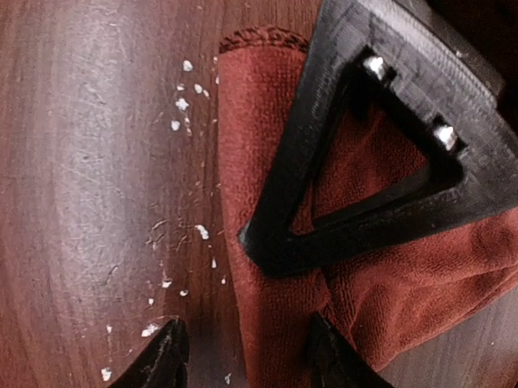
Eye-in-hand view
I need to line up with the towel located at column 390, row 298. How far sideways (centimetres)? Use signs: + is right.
+6.2
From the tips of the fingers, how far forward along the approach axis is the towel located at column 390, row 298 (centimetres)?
1.8
